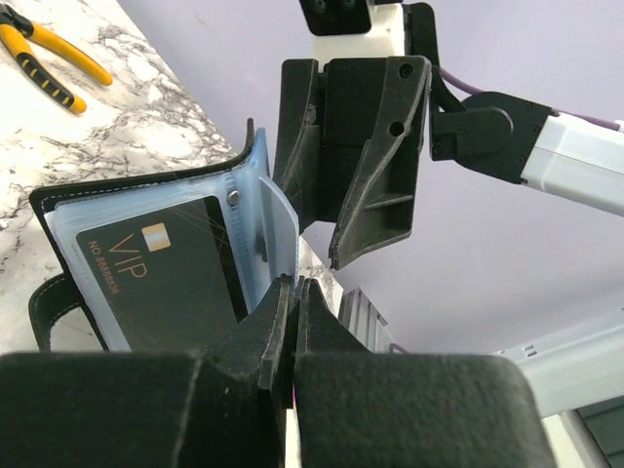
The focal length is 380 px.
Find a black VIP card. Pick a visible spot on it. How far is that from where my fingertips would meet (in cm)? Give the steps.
Where the fingertips would meet: at (297, 287), depth ≈ 14.9 cm
Black VIP card: at (163, 267), depth ≈ 17.3 cm
Forward = object depth - fingertip depth = 17.3 - 14.9 = 2.4 cm
Right of the fingertips ≈ -6.2 cm
Down from the fingertips ≈ -0.6 cm
Distance = sqrt(forward^2 + right^2 + down^2) = sqrt(2.4^2 + (-6.2)^2 + (-0.6)^2) = 6.7 cm
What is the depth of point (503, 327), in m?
0.666
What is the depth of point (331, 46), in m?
0.238
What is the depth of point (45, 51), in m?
0.355
